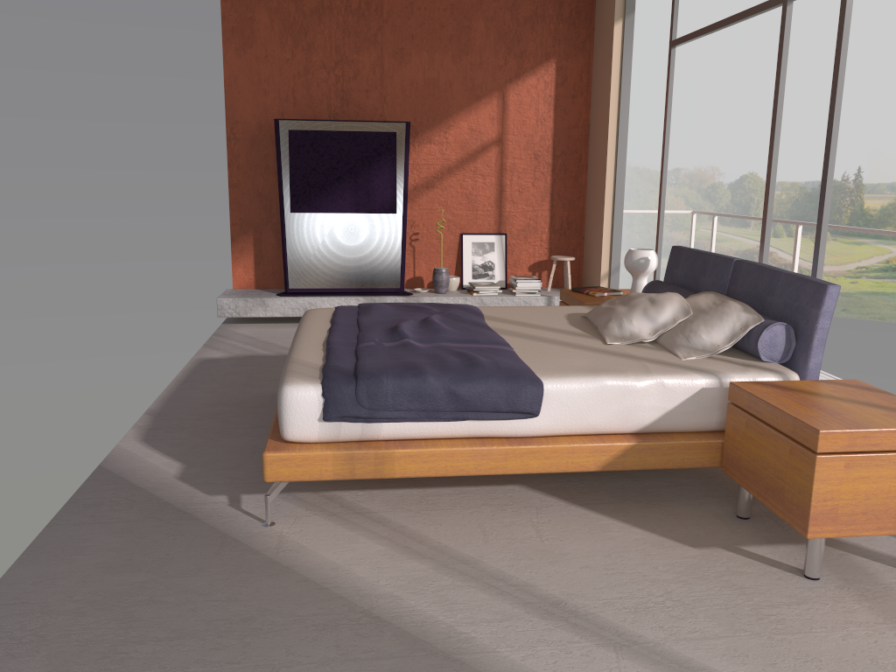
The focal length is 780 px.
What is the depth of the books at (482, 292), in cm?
748.3
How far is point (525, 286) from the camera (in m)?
7.481
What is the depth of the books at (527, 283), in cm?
748.8
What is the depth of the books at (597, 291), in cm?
556.4
